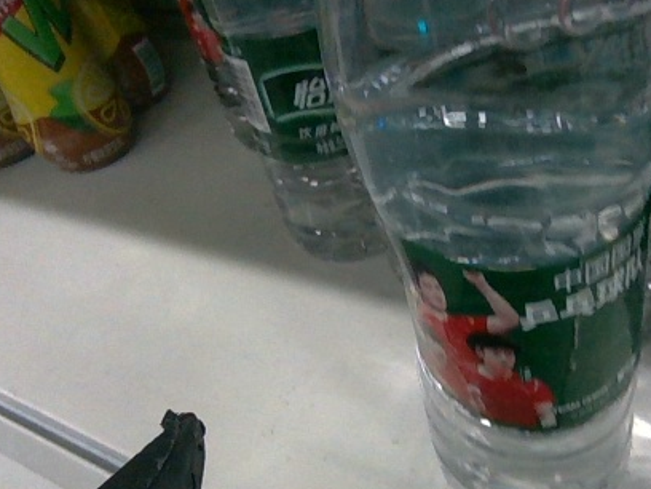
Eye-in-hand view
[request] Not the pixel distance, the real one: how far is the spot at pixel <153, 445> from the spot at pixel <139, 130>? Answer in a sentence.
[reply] The distance separating the spot at pixel <153, 445> and the spot at pixel <139, 130> is roughly 39.5 centimeters.
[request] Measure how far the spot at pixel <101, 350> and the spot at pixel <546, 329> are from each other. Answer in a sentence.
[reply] The 3D distance between the spot at pixel <101, 350> and the spot at pixel <546, 329> comes to 24.2 centimeters.
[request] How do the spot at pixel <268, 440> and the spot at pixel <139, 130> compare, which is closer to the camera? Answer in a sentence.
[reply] The nearer to the camera, of the spot at pixel <268, 440> and the spot at pixel <139, 130>, is the spot at pixel <268, 440>.
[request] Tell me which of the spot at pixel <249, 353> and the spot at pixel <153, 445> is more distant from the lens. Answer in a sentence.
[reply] Between the spot at pixel <249, 353> and the spot at pixel <153, 445>, the object deeper in the scene is the spot at pixel <249, 353>.
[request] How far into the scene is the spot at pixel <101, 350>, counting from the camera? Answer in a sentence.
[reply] From the lens, the spot at pixel <101, 350> is about 30.6 centimeters away.
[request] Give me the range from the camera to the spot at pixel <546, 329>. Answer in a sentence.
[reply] The estimated depth of the spot at pixel <546, 329> from the camera is 11.4 centimeters.
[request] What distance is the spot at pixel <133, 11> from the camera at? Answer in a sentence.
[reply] The distance from the camera to the spot at pixel <133, 11> is 44.9 centimeters.
